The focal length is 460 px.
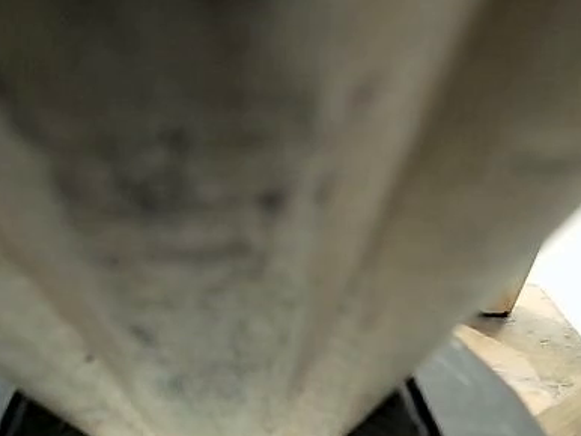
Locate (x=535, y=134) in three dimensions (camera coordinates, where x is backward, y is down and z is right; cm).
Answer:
(-4.4, -0.7, 2.1)

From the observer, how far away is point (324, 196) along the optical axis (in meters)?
0.044

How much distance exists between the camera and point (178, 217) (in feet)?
0.139

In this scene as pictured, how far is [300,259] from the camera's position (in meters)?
0.049

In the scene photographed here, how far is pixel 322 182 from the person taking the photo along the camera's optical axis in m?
0.043

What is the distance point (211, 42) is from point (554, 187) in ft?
0.117

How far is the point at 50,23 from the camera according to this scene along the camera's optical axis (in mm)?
31

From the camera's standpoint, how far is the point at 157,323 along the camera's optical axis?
53 mm

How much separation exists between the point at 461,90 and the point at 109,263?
0.120 ft

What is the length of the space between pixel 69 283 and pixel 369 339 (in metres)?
0.037

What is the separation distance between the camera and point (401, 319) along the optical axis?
0.059 metres

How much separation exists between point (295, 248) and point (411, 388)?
3.3 centimetres

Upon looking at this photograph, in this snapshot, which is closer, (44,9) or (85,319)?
(44,9)

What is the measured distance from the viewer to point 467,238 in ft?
0.166

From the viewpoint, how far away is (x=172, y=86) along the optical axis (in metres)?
0.035

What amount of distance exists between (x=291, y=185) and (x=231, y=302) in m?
0.017

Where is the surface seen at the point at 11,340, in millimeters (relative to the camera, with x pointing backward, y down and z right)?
(-51, 15, -34)

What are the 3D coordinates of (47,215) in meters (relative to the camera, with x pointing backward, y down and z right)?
(-0.041, 0.000, -0.023)
